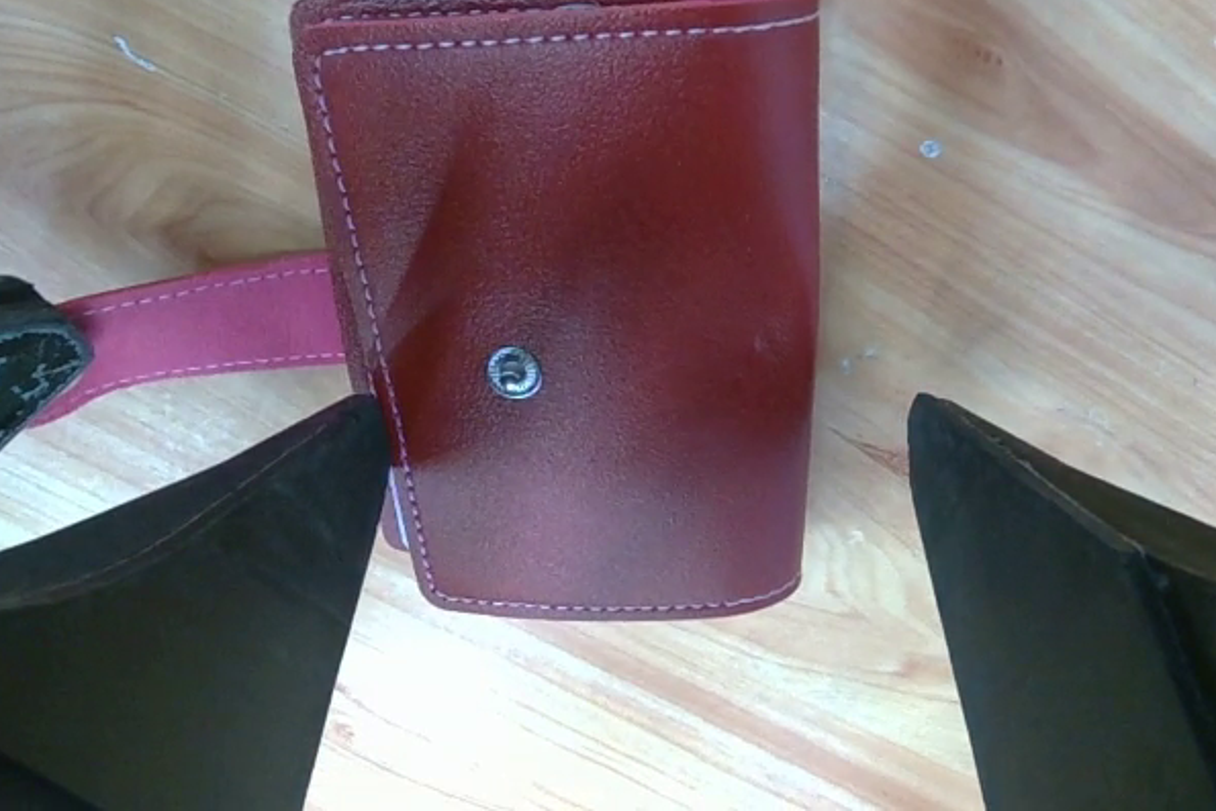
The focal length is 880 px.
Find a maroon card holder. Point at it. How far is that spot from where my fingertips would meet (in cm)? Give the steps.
Where the fingertips would meet: at (611, 422), depth ≈ 14.9 cm
Maroon card holder: at (577, 280), depth ≈ 12.6 cm
Ahead = object depth − fingertip depth = 12.6 − 14.9 = -2.3 cm
Right of the fingertips ≈ -0.4 cm
Down from the fingertips ≈ -2.3 cm
Total distance = √(ahead² + right² + down²) = √((-2.3)² + (-0.4)² + (-2.3)²) = 3.3 cm
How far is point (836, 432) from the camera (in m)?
0.162
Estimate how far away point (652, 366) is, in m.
0.132
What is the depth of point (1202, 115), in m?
0.135
